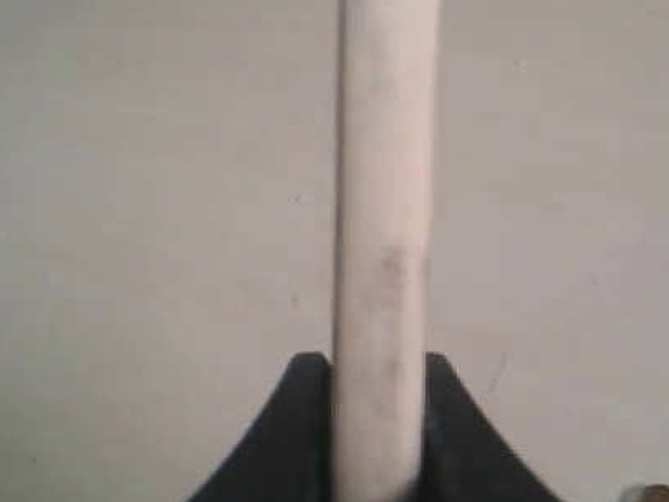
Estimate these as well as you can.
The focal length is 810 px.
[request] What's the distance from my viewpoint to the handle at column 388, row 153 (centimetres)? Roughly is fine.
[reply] about 8 centimetres
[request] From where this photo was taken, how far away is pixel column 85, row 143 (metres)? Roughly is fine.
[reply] about 0.44 metres
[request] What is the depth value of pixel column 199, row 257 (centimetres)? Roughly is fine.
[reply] about 35 centimetres
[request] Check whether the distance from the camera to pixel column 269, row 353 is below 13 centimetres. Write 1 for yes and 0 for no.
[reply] 0
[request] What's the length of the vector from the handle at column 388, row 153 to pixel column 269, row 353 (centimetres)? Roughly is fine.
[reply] about 22 centimetres
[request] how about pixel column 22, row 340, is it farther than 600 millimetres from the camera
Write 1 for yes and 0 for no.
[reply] 0
